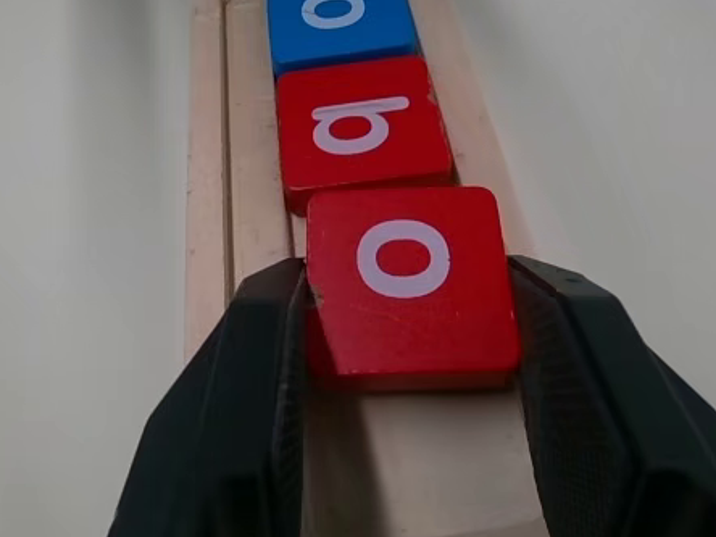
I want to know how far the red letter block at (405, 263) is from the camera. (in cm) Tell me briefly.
I'd say 9.7 cm.
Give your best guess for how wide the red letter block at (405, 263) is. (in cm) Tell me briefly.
Best guess: 2.9 cm.
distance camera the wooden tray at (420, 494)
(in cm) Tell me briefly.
It's 9.5 cm away.
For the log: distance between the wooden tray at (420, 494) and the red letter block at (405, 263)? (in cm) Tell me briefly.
Estimated: 3.4 cm.
